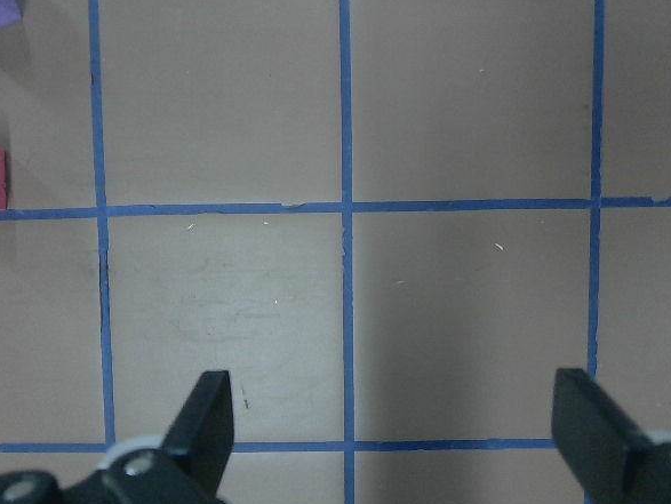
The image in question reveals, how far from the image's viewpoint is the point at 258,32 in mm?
511

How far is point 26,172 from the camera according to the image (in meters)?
0.53

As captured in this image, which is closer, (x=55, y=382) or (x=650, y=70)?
(x=650, y=70)

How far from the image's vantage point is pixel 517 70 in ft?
1.65

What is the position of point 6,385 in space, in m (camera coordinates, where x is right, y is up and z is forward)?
(-0.331, -0.135, 0.547)

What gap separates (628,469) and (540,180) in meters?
0.44

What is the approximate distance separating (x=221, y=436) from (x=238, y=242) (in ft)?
1.32

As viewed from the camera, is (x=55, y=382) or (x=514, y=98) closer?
(x=514, y=98)

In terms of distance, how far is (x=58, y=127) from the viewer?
526 millimetres

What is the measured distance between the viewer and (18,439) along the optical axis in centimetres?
55.0

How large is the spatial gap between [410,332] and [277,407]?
15.3cm

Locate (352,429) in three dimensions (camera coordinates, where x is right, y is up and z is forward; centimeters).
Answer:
(1.7, -17.7, 53.4)

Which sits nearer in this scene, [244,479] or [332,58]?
[332,58]

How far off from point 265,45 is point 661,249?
42.9 centimetres

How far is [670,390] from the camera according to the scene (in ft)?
1.70

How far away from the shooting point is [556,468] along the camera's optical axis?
1.731ft

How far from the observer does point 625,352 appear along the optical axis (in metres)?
0.52

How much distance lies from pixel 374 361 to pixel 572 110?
30.9cm

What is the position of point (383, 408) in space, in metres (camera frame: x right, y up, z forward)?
(0.048, -0.156, 0.531)

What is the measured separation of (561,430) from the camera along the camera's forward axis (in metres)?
0.14

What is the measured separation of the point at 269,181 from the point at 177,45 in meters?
0.16
